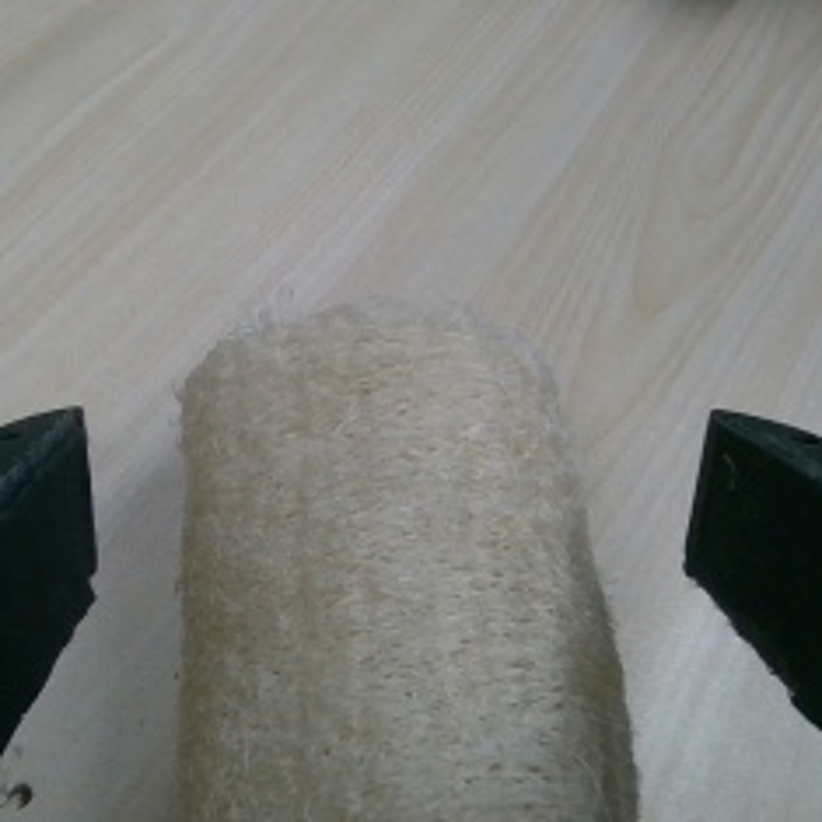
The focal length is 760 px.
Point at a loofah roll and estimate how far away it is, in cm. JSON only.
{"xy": [404, 680], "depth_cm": 8.5}
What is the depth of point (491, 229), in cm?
19.7
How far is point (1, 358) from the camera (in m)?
0.173
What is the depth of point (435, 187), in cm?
20.3
